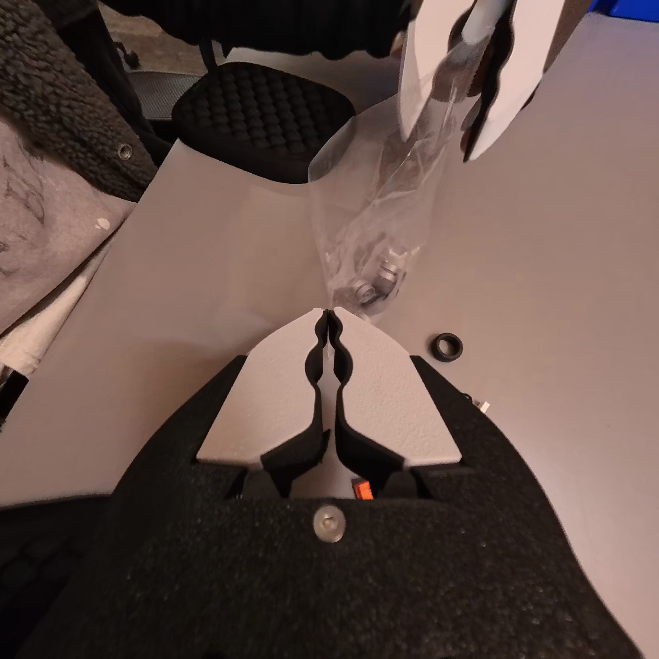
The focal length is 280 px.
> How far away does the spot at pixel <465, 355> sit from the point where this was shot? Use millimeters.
208 mm
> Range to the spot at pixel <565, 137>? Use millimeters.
284 mm
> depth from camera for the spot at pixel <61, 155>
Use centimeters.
21.4 cm
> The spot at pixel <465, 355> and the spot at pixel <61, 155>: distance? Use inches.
13.6 in
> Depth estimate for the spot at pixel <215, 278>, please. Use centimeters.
23.4 cm
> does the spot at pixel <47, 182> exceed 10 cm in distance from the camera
yes
